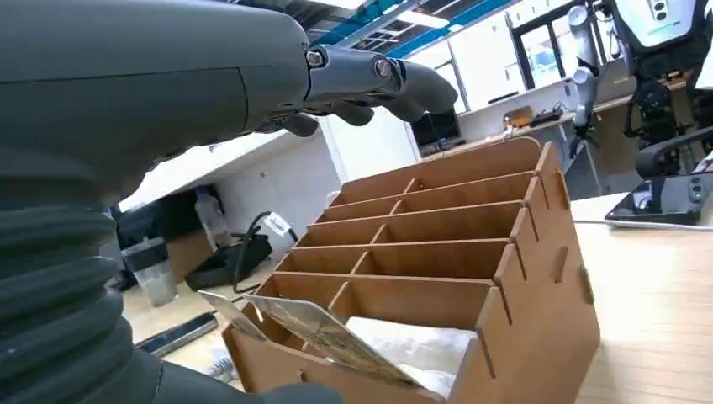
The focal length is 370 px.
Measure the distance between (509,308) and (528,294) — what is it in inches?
0.79

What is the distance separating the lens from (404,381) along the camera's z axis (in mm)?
149

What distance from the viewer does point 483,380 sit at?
5.76 inches

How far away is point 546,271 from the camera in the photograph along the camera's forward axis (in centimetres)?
19.6

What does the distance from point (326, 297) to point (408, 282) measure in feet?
0.261

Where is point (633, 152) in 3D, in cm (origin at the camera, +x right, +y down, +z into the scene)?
(170.5, -31.6, 222.4)

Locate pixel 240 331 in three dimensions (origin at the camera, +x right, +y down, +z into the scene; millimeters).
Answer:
(-84, 92, 264)

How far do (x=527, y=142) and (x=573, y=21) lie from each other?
193.3 centimetres

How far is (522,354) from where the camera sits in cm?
17.0

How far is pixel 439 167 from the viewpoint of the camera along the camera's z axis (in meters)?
0.282

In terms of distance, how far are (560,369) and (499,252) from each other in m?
0.076

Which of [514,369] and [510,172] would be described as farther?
[510,172]

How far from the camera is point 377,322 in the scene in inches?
8.47

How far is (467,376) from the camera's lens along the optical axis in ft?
0.455

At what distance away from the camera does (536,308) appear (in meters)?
0.183

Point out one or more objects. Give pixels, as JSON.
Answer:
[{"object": "card", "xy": [324, 337]}]
